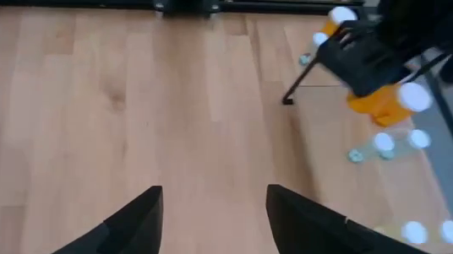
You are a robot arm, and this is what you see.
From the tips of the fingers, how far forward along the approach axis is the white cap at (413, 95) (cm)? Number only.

29.4

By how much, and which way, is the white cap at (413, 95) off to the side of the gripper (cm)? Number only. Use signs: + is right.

30.8

